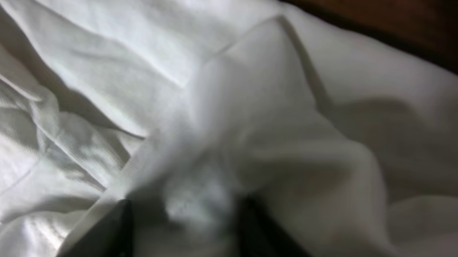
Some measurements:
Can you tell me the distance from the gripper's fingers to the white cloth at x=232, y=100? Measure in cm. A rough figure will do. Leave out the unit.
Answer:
4
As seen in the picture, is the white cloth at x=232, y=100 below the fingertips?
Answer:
no
